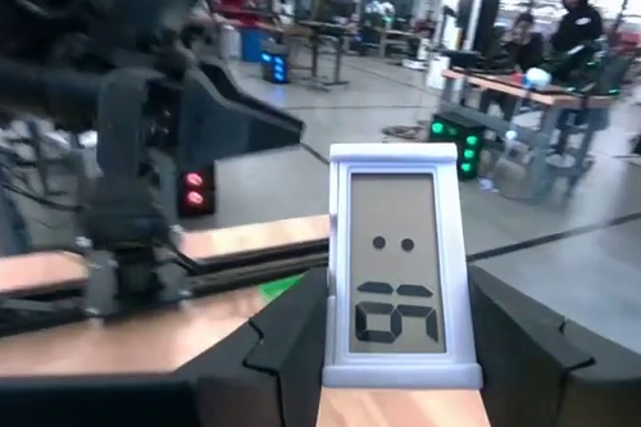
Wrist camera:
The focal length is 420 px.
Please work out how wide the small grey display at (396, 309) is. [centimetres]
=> 2.2 cm.
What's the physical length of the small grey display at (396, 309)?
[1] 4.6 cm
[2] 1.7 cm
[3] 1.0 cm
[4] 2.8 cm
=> 1
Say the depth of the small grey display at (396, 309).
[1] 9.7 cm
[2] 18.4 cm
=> 1
